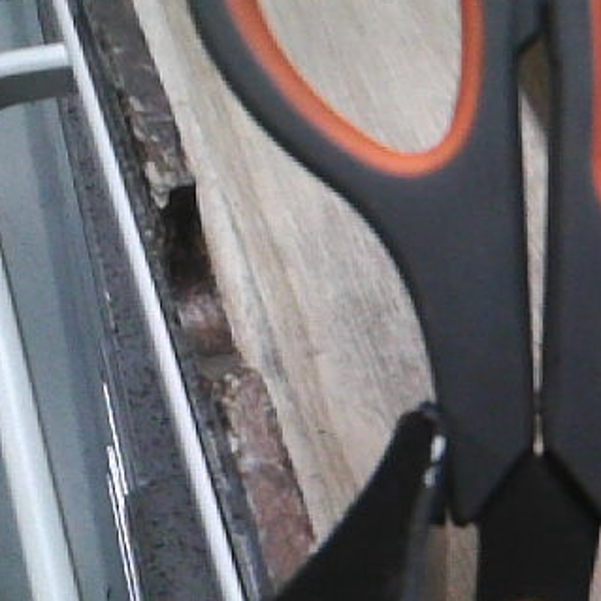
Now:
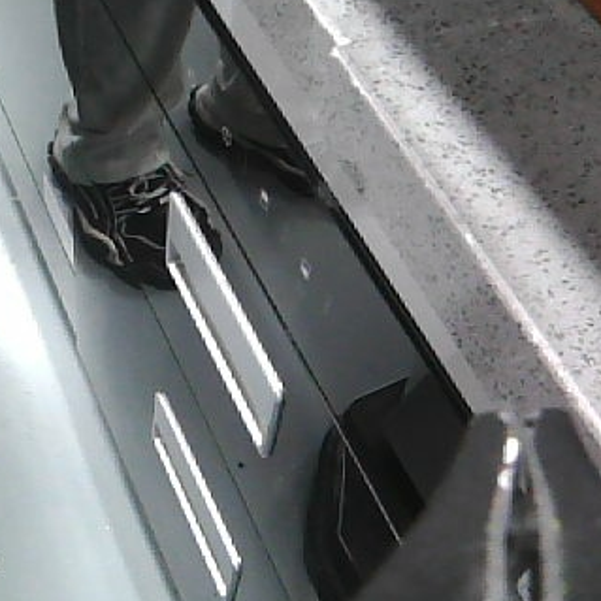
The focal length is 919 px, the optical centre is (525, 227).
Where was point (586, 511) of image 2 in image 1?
on the gripper
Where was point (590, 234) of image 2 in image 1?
out of view
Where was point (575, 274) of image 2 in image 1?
out of view
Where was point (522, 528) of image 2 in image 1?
on the gripper
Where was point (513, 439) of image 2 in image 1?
on the gripper
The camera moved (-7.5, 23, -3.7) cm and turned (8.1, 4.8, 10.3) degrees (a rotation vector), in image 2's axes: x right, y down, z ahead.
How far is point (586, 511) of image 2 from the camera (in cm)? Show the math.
Same point in image 1: it moves with the camera, so can't triangulate
Estimated depth ≈ 8.7 cm
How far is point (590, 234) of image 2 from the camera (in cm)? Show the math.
Same point in image 1: out of view, so can't triangulate
Estimated depth ≈ 30.8 cm
